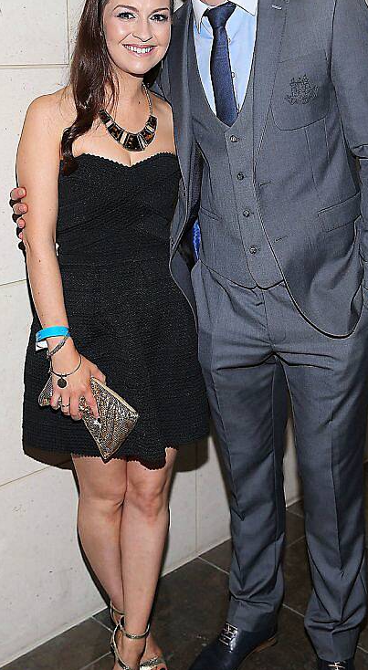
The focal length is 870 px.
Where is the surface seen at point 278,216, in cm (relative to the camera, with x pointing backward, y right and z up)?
(-189, 21, 26)

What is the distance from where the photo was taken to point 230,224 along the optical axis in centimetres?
194

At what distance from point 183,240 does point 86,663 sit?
113 centimetres

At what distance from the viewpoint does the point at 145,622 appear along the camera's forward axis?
84.7 inches

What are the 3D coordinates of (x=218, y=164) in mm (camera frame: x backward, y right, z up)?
(-1916, 77, 377)

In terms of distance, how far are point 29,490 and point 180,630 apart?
59cm

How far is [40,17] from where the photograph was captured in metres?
1.98

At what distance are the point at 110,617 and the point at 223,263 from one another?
1046 millimetres

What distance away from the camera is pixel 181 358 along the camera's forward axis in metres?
2.03

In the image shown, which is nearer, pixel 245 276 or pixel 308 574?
pixel 245 276

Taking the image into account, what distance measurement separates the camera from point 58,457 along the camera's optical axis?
231cm

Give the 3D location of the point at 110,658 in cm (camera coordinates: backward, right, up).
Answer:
(-234, -19, -84)

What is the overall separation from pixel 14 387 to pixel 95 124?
2.28 feet

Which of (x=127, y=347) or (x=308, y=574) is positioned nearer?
(x=127, y=347)

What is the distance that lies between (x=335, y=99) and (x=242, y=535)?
1.10 meters

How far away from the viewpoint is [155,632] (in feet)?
8.01

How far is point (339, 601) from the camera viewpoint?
2108 millimetres

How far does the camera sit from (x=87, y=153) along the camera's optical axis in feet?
6.11

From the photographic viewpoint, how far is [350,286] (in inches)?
77.1

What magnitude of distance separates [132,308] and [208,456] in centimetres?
89

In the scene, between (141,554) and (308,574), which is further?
(308,574)
